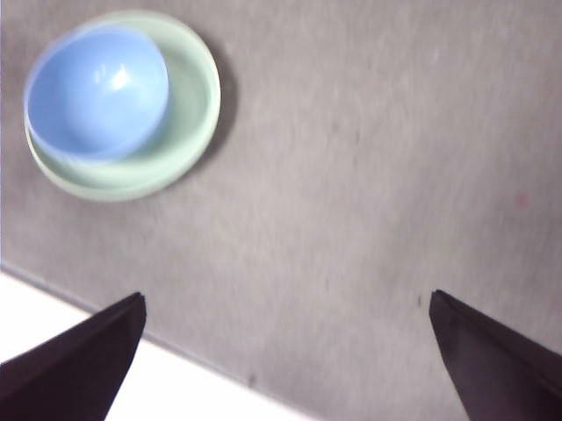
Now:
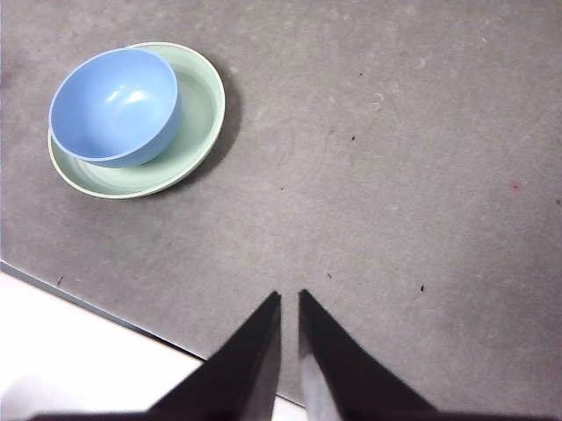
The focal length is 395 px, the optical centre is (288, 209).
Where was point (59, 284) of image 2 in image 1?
[47, 281]
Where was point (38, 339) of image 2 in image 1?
[28, 340]
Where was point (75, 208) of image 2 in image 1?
[61, 200]
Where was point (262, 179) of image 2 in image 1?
[259, 178]
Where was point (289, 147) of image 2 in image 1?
[289, 144]
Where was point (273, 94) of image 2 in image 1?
[273, 81]
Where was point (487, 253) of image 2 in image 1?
[487, 270]
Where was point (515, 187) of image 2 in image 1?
[521, 200]
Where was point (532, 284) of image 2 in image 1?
[529, 304]
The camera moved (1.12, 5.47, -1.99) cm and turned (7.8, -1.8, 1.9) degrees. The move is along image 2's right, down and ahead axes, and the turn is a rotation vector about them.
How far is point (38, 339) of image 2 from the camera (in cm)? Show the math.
In image 1: (28, 340)
Lens distortion: small
With the camera's turn undone = (28, 340) rotated by (-7.8, 1.8, -1.9) degrees = (37, 408)
Disparity in y = 408 - 339 = 69 px
Pixels from centre = 408 - 209 = 199 px
Depth = (focal length * move down - pixels from centre * move ahead) / disparity = (395 * 5.47 - 199 * (-1.99)) / 69 = (2160.65 - (-396.01)) / 69 = 2556.66 / 69 = 37.1 cm
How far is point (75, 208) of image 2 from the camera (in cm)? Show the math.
In image 1: (61, 200)
Lens distortion: small
With the camera's turn undone = (61, 200) rotated by (-7.8, 1.8, -1.9) degrees = (76, 261)
Disparity in y = 261 - 208 = 53 px
Pixels from centre = 261 - 209 = 52 px
Depth = (focal length * move down - pixels from centre * move ahead) / disparity = (395 * 5.47 - 52 * (-1.99)) / 53 = (2160.65 - (-103.48)) / 53 = 2264.13 / 53 = 42.7 cm
